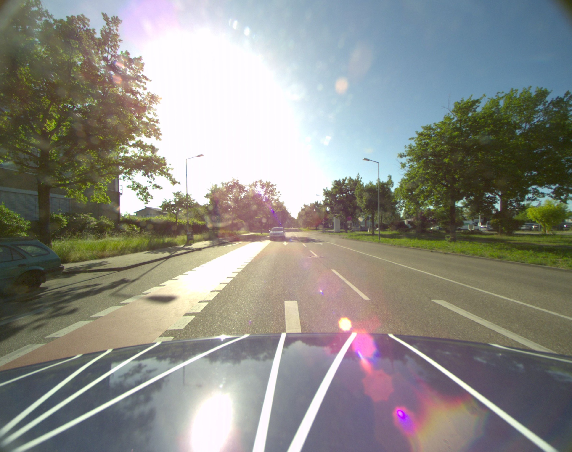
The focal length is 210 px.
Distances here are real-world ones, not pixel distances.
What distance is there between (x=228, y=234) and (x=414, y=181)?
93.1 ft

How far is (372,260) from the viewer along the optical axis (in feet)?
34.0

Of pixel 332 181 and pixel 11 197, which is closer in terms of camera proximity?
pixel 11 197

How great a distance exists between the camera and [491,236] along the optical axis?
2055 centimetres

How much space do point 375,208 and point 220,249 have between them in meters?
20.2

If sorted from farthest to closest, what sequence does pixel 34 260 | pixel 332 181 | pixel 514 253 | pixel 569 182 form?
pixel 332 181 → pixel 569 182 → pixel 514 253 → pixel 34 260

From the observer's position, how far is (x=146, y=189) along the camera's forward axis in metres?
15.5

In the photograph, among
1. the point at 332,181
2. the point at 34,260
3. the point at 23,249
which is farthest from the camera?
the point at 332,181

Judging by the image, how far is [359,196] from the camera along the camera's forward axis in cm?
2809

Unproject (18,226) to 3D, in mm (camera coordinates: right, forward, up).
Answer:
(-14386, 11041, -16)

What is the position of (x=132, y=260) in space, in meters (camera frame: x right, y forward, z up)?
(-8.22, 11.02, -1.83)

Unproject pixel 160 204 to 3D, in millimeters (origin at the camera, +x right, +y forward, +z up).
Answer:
(-13589, 22300, 2309)

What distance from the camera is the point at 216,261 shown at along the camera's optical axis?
10.8m

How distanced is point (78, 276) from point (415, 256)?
1589 cm

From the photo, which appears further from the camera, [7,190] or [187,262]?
[7,190]

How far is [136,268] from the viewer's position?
911cm

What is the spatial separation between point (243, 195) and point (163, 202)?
1057 inches

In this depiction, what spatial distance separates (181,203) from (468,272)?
2345 cm

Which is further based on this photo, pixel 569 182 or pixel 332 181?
pixel 332 181

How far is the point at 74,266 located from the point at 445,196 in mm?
20414

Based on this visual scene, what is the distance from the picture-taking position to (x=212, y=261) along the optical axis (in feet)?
35.2

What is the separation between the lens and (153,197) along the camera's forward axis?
1607 cm

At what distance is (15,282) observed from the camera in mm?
5116
